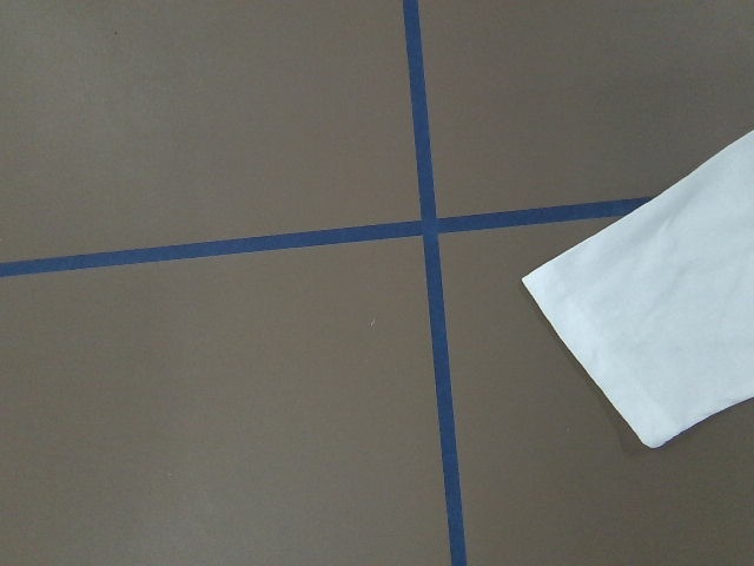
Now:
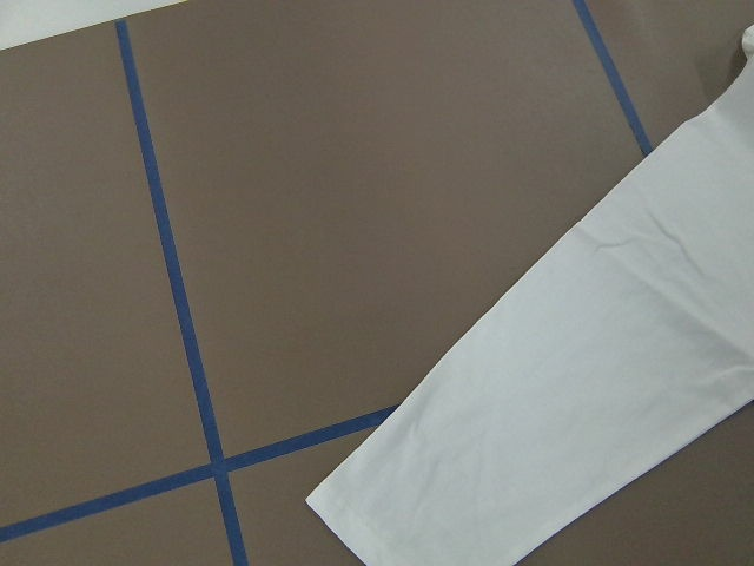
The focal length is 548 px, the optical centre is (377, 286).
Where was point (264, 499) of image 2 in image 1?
[476, 269]
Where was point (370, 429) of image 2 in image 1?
[612, 218]
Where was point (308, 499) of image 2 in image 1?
[525, 279]
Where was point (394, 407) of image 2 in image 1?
[646, 198]
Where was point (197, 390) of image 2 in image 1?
[418, 138]
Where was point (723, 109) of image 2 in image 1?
out of view
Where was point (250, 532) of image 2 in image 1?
[455, 299]
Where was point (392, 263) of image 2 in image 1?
[682, 24]
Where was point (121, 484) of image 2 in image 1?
[324, 222]
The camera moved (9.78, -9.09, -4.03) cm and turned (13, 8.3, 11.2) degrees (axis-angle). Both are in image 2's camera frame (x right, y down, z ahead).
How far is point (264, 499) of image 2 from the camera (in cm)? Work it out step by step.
Match in image 1: (476, 269)
Lens distortion: small
With the camera's turn undone = (476, 269) rotated by (-13, -8.3, -11.2) degrees = (404, 382)
Shift in x = 404 − 264 = 140 px
Pixels from centre = 404 − 377 = 27 px
Depth = (focal length × move right − pixels from centre × move ahead) ÷ shift = (548 × 9.78 − 27 × (-4.03)) ÷ 140 = (5359.44 − (-108.81)) ÷ 140 = 5468.25 ÷ 140 = 39.1 cm
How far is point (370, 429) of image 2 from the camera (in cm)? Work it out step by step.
Match in image 1: (612, 218)
Lens distortion: small
With the camera's turn undone = (612, 218) rotated by (-13, -8.3, -11.2) degrees = (517, 308)
Shift in x = 517 − 370 = 147 px
Pixels from centre = 517 − 377 = 140 px
Depth = (focal length × move right − pixels from centre × move ahead) ÷ shift = (548 × 9.78 − 140 × (-4.03)) ÷ 147 = (5359.44 − (-564.2)) ÷ 147 = 5923.64 ÷ 147 = 40.3 cm
